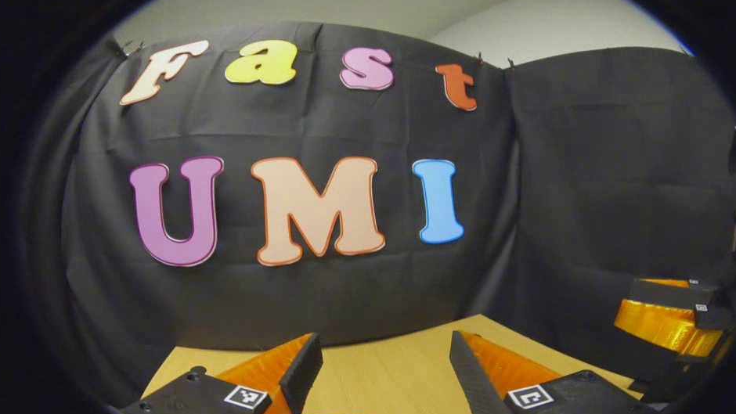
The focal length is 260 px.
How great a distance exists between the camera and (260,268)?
55.3cm

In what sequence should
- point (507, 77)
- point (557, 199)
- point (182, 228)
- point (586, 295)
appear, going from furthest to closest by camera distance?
point (507, 77) → point (557, 199) → point (586, 295) → point (182, 228)

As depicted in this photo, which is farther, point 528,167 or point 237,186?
point 528,167

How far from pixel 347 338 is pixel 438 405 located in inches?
13.72

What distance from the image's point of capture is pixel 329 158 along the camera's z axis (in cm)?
63.1

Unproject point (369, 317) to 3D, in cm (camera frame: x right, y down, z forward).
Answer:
(0.1, 35.3, 64.6)

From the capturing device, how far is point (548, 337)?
2.191 ft

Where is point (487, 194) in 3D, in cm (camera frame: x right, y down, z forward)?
(41.9, -5.8, 81.3)

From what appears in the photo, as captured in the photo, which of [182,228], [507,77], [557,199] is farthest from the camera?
[507,77]

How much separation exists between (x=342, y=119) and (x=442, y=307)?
0.72m

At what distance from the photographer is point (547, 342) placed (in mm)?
663

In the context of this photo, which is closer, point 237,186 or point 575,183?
point 237,186

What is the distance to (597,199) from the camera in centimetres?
60.9

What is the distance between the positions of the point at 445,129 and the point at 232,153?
0.64 meters

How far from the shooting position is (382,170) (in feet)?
2.23

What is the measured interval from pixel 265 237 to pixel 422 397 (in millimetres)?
548

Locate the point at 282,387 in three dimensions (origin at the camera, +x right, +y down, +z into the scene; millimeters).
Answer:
(-39, 84, 74)

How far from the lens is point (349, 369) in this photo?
49.6 centimetres

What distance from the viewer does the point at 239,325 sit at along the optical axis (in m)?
0.53

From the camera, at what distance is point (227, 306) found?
0.52 meters

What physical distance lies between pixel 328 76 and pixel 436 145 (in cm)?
41.8

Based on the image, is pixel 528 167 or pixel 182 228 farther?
pixel 528 167

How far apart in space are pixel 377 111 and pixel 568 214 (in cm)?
79.7
